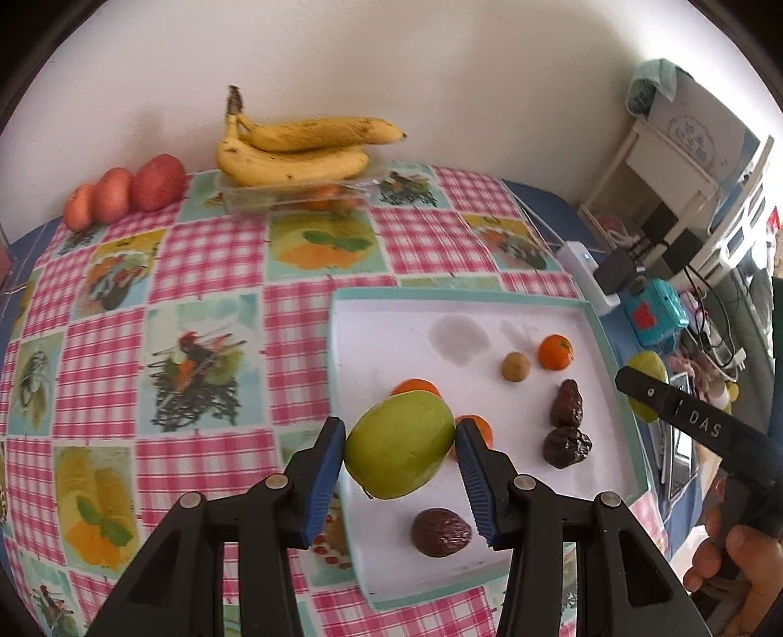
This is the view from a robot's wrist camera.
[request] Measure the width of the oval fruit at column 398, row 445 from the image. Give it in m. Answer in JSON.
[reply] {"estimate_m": 0.047}
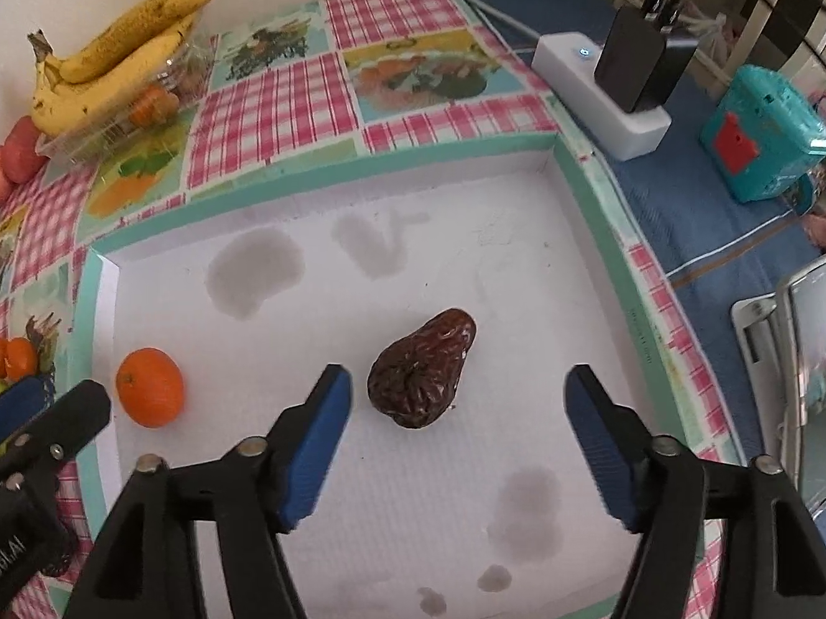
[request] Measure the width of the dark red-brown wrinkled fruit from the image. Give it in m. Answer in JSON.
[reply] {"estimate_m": 0.030}
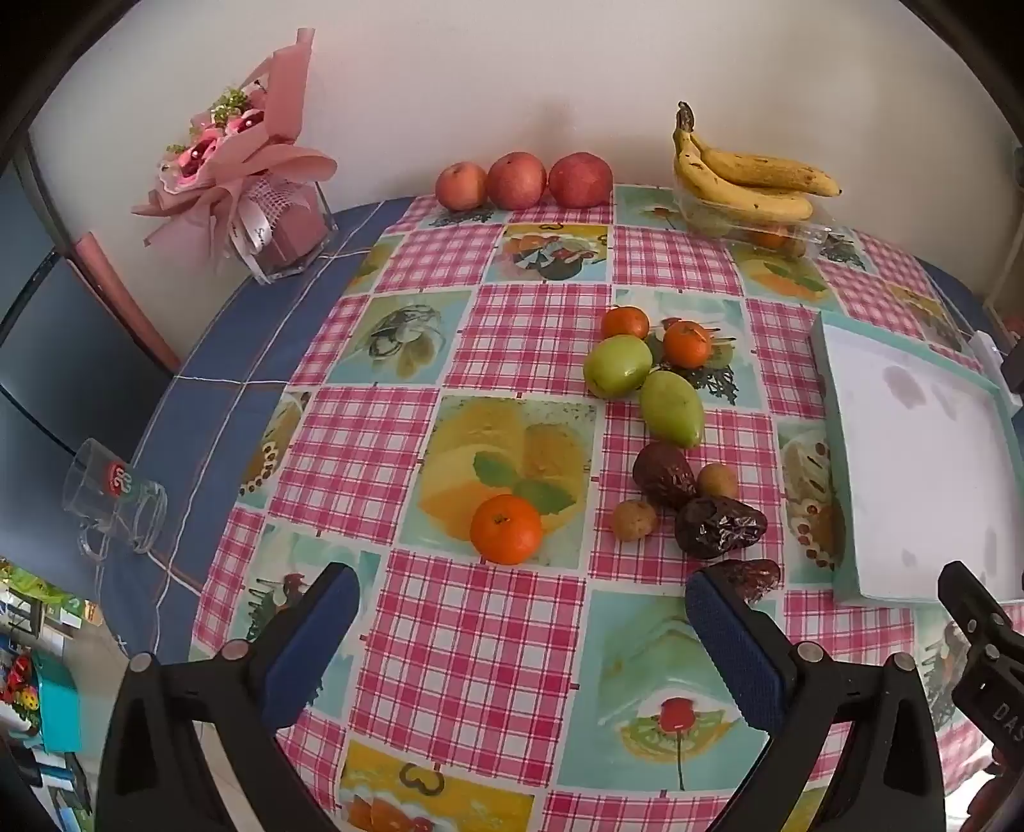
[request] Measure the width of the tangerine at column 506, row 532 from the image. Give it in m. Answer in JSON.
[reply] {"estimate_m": 0.038}
